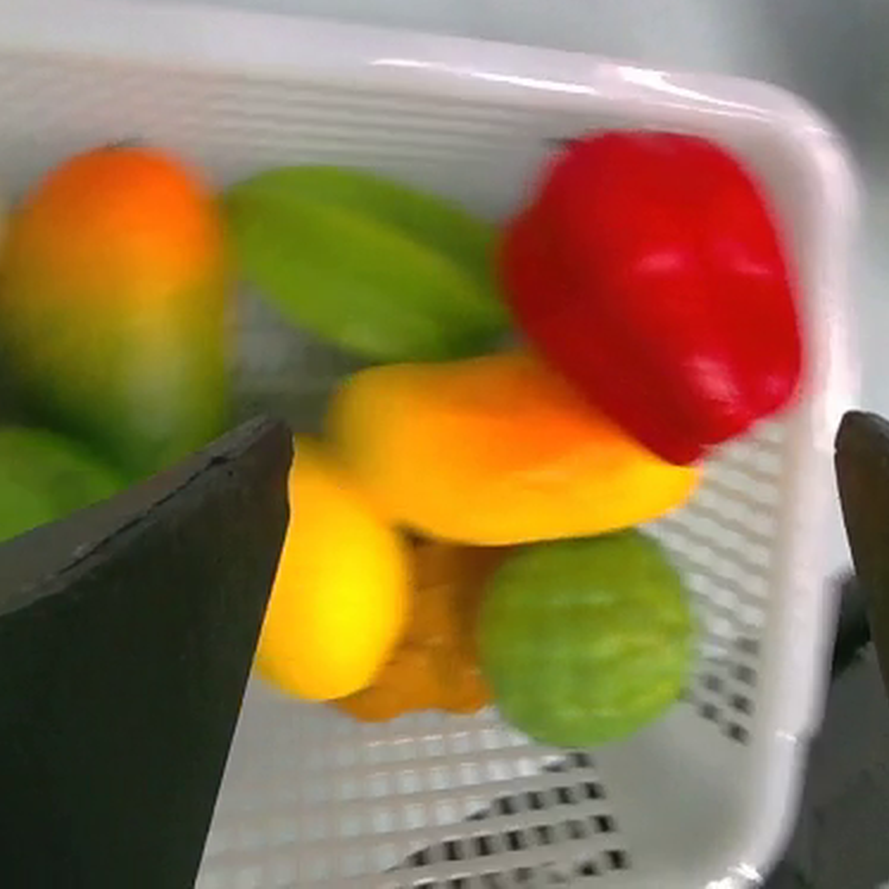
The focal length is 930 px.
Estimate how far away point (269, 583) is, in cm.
13.7
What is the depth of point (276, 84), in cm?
23.6
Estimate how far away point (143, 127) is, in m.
0.260
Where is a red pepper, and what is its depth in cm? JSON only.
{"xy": [654, 284], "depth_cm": 23.6}
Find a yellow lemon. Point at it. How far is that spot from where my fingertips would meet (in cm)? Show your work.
Where the fingertips would meet: pixel (554, 422), depth ≈ 14.9 cm
Yellow lemon: pixel (333, 585), depth ≈ 27.6 cm
Ahead = object depth - fingertip depth = 27.6 - 14.9 = 12.7 cm
Right of the fingertips ≈ -6.7 cm
Down from the fingertips ≈ 6.4 cm
Total distance = √(ahead² + right² + down²) = √(12.7² + (-6.7)² + 6.4²) = 15.7 cm
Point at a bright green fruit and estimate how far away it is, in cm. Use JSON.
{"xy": [585, 635], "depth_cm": 28.2}
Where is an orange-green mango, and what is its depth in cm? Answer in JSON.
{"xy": [110, 295], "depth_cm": 25.4}
